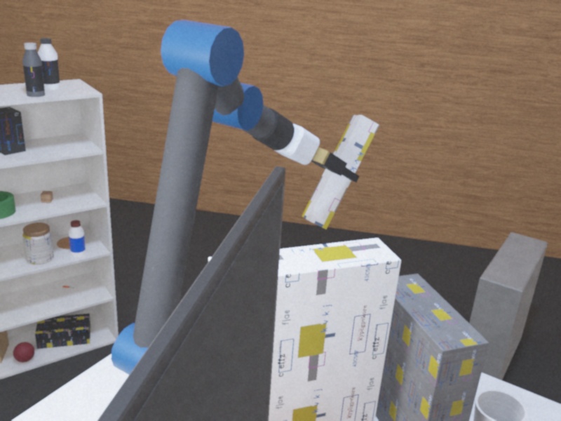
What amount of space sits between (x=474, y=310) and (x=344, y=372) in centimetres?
128.5

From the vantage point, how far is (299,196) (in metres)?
3.00

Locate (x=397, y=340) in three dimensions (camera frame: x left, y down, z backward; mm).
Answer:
(-152, 169, -762)

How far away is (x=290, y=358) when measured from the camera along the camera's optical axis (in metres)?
0.66

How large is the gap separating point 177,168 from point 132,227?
2342mm

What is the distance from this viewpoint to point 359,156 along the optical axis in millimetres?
1012

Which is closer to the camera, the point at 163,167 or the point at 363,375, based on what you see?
the point at 163,167

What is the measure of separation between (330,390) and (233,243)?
1.449ft

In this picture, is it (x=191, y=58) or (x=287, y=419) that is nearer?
(x=191, y=58)

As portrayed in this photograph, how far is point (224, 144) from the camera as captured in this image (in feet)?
9.70

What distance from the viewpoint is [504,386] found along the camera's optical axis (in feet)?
3.01

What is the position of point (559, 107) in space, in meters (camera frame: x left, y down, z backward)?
(-1.232, -0.454, -2.594)

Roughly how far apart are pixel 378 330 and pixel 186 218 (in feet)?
0.85

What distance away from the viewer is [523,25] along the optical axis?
2488 mm

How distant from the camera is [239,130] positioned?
2911mm

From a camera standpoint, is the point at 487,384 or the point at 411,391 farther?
the point at 487,384

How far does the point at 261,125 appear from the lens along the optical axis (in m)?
0.84
